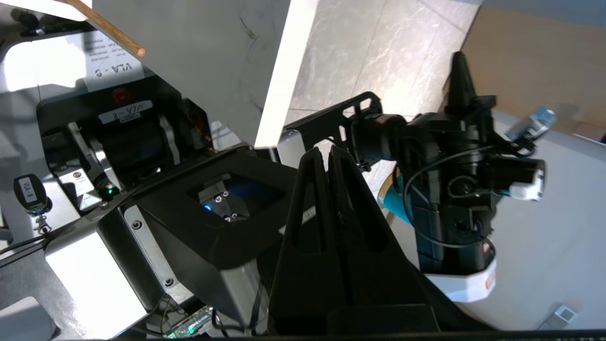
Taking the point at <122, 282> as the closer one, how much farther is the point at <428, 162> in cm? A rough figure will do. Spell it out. Eleven centimetres.
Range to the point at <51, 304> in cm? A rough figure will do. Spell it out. Thirty-four centimetres.
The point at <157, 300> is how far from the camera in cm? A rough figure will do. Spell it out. Forty-two centimetres.
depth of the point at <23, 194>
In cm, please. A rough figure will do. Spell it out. Thirty-nine centimetres.
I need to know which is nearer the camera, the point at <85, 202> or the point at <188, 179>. The point at <188, 179>.
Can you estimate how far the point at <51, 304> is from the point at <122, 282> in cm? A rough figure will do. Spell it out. Seven centimetres.
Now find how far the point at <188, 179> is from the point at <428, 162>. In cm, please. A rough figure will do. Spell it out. Thirty-six centimetres.
